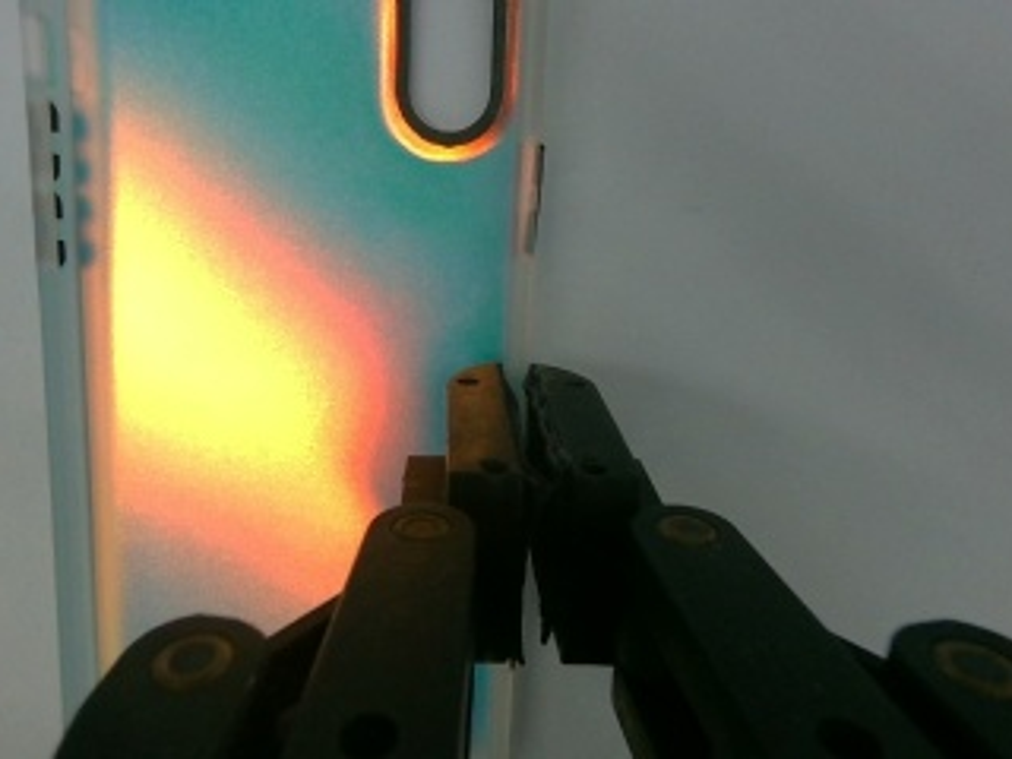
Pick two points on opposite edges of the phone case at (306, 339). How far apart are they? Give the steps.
Actual size ≈ 7.4 cm
Edge pixels: (49, 354), (510, 328)
Size in pixels = sqrt((510 - 49)^2 + (354 - 328)^2) = 462 px
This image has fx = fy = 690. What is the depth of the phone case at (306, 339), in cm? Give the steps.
Depth = focal length * actual size / size in pixels = 690 * 7.4 / 462 = 11.1 cm
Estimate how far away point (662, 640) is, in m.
0.061
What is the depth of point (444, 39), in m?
0.100
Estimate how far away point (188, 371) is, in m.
0.109
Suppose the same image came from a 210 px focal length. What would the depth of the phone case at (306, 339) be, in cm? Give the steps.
Depth = focal length * actual size / size in pixels = 210 * 7.4 / 462 = 3.4 cm
